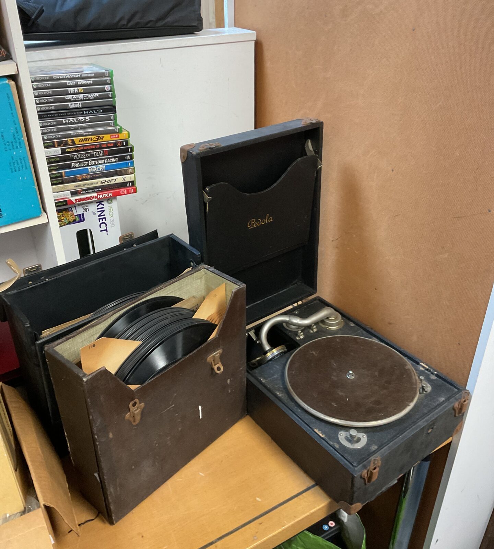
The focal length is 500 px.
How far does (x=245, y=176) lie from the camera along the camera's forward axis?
1.10 m

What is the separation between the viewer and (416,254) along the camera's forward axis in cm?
104

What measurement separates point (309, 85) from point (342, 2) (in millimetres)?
190

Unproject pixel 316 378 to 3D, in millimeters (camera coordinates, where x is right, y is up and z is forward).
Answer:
(138, -205, 985)

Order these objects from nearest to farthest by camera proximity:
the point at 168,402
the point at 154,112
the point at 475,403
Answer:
the point at 168,402 < the point at 475,403 < the point at 154,112

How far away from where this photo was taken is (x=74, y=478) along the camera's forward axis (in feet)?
3.03

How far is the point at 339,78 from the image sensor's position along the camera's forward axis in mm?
1081

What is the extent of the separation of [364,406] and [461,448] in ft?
1.06

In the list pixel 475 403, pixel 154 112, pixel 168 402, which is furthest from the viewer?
pixel 154 112

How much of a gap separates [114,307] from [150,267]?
0.60ft

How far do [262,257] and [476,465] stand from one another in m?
0.69

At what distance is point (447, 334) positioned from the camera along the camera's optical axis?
1030 mm

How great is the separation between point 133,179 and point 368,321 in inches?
26.0

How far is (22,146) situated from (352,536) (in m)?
1.21

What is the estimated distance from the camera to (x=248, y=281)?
1.21 metres

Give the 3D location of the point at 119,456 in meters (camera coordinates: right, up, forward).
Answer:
(-0.20, -0.29, 0.78)

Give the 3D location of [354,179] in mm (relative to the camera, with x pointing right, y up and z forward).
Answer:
(242, 213, 1118)

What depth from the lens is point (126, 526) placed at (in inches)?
33.0

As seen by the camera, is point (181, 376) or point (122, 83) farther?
point (122, 83)

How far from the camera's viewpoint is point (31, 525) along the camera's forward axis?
0.71 m

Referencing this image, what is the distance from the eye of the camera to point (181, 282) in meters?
0.94

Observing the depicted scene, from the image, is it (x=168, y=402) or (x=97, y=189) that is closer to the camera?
(x=168, y=402)
